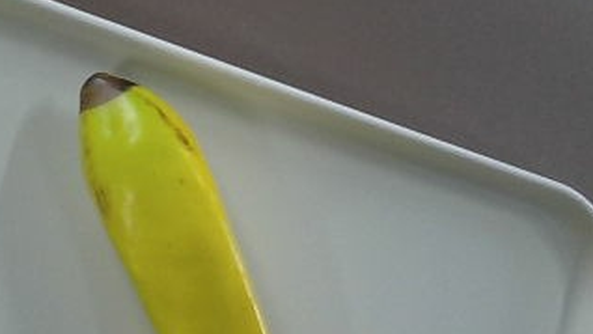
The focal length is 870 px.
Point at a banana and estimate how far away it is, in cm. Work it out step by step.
Position in the image: (151, 185)
Opposite edges: (139, 299), (242, 266)
Span in the image = √((242 - 139)² + (299 - 266)²) = 108 px
Real span ≈ 2.8 cm
Depth = focal length × real span / span in the image = 870 × 2.8 / 108 = 22.6 cm
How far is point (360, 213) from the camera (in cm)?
27.2
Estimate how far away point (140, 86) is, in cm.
23.8
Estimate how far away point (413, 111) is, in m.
0.281
